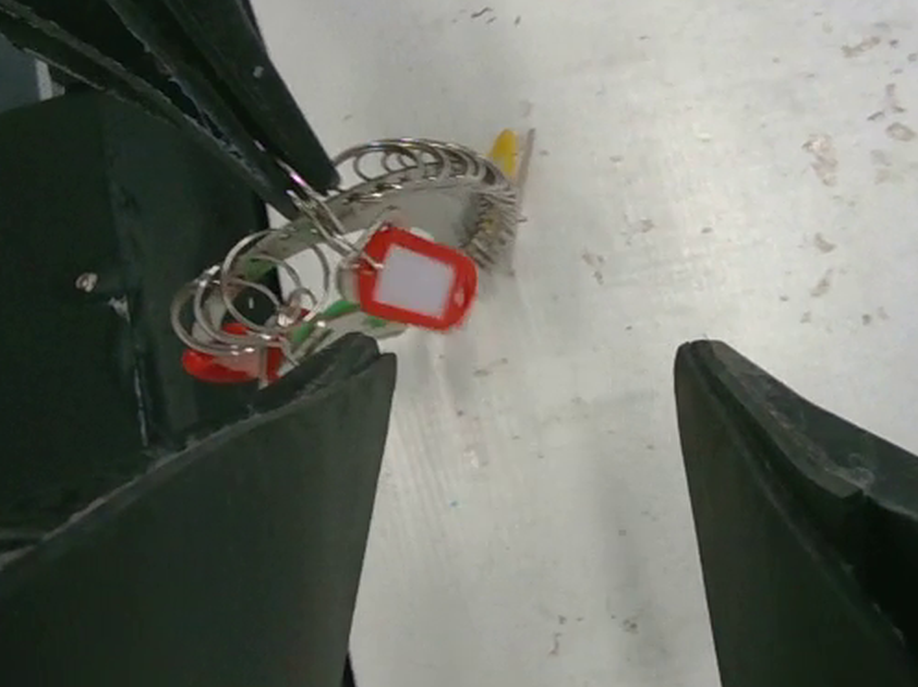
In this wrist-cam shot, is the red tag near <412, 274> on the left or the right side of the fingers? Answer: left
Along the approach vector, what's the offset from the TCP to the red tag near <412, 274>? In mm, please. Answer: approx. 36 millimeters
